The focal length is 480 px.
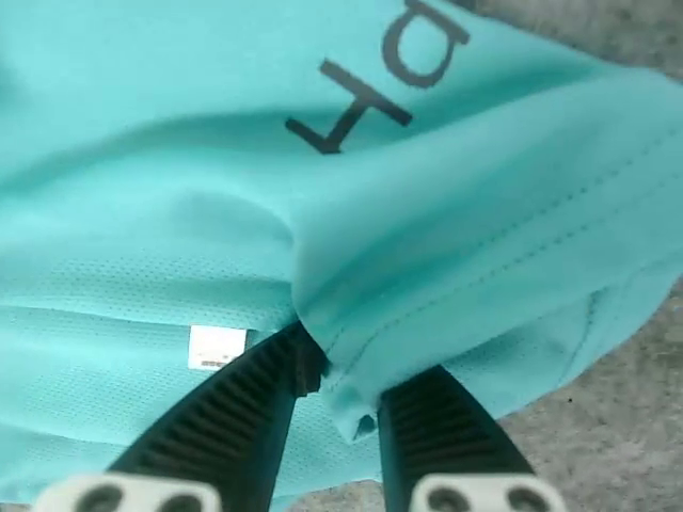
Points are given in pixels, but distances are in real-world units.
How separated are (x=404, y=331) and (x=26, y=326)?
0.326 ft

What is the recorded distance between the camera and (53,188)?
10.7cm

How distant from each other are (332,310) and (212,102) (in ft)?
0.174

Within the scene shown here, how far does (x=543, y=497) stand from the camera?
7.4 centimetres

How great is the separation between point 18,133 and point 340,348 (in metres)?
0.085

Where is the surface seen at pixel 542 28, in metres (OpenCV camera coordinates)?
(0.034, -0.041, 0.086)

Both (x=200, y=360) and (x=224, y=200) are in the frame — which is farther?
(x=200, y=360)

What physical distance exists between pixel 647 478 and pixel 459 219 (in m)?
0.111

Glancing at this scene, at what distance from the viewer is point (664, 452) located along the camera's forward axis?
5.54 inches

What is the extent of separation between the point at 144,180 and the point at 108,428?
8.4 cm

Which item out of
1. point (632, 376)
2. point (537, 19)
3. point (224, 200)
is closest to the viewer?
point (537, 19)

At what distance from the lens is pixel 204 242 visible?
0.113 meters

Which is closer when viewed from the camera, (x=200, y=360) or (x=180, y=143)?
(x=180, y=143)

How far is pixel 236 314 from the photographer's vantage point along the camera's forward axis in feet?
0.399

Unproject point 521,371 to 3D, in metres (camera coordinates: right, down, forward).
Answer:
(0.041, 0.028, 0.116)

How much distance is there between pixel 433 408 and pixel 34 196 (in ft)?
0.325

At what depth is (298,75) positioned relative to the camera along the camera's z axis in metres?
0.094

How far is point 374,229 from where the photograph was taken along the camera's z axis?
0.348 ft

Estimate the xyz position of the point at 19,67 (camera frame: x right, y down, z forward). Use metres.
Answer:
(-0.067, -0.038, 0.096)

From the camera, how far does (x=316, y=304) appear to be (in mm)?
116

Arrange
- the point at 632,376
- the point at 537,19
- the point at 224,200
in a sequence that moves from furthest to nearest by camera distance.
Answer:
the point at 632,376 > the point at 224,200 > the point at 537,19

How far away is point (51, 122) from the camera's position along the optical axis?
0.102 m

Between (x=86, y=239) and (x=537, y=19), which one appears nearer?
(x=537, y=19)
